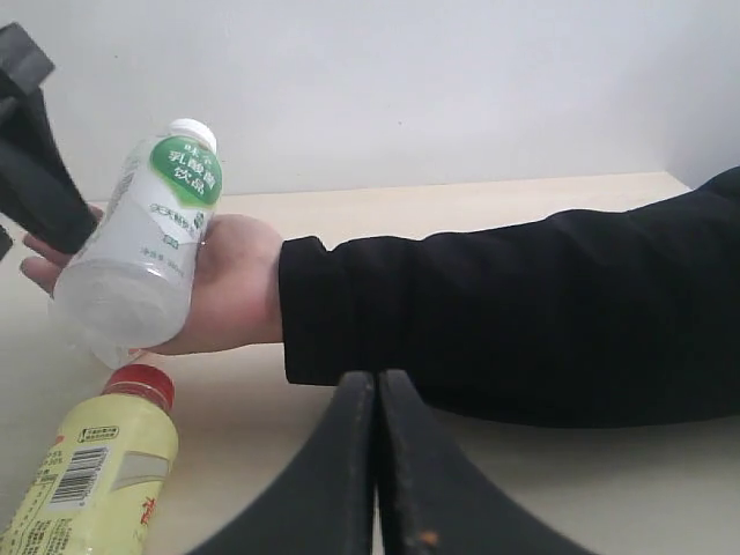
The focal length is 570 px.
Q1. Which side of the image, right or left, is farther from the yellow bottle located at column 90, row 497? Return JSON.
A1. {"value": "right"}

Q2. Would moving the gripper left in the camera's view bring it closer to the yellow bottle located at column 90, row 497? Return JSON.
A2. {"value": "yes"}

